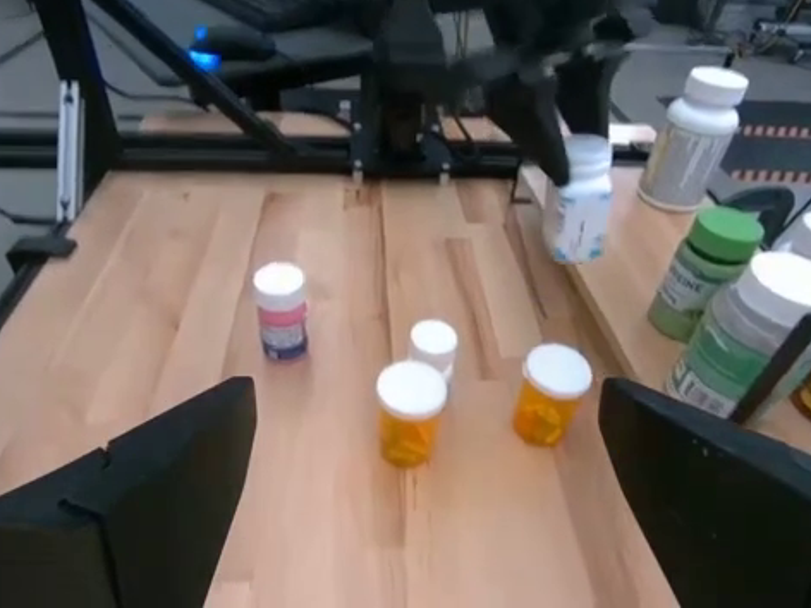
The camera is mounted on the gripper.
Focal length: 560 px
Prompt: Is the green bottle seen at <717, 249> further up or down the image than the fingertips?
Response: The green bottle seen at <717, 249> is further up in the image.

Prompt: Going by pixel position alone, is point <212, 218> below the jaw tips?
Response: No.

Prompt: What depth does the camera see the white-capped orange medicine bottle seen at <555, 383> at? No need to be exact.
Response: It's 15 inches away.

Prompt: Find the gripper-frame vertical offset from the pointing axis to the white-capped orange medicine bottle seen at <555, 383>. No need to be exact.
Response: Shift 5 inches down.

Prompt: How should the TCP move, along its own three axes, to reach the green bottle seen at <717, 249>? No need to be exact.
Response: Move the gripper 9 inches right, 2 inches down and 11 inches forward.

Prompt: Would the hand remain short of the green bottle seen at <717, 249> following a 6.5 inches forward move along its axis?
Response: yes

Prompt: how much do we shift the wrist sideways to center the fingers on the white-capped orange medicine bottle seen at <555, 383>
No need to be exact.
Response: 4 inches right, more or less.

